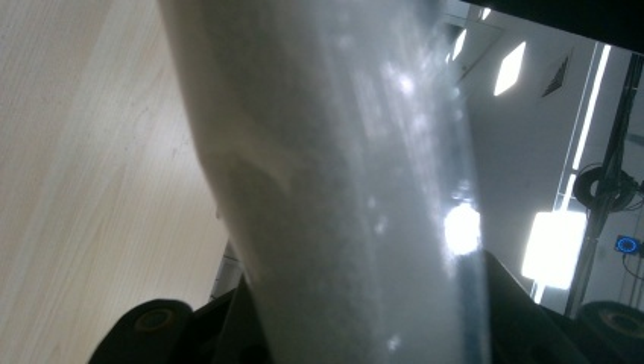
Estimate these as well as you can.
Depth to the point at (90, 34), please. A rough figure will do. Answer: The depth is 0.20 meters.
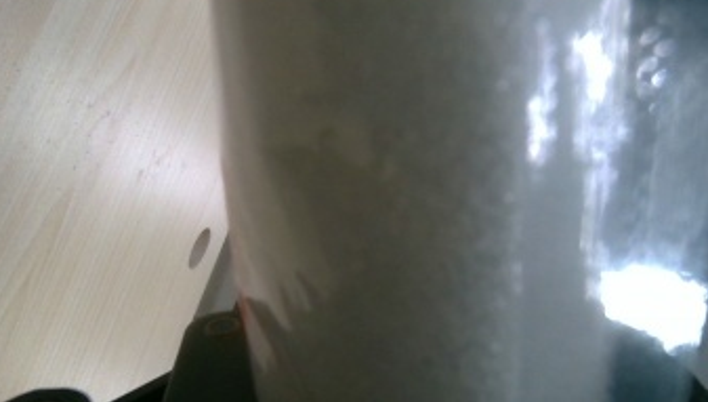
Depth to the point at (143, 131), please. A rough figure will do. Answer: The depth is 0.34 meters.
